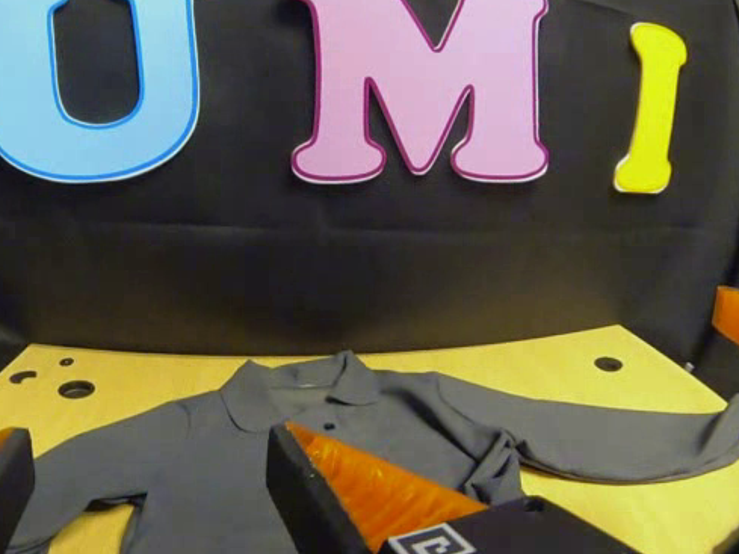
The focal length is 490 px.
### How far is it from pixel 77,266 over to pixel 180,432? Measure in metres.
Approx. 0.299 m

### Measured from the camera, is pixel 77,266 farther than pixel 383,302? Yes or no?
No

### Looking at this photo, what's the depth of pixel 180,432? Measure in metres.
Approx. 0.493 m

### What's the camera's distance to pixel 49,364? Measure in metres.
Approx. 0.596 m

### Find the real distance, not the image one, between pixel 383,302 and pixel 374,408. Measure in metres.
Approx. 0.172 m

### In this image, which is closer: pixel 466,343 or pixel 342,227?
Pixel 342,227

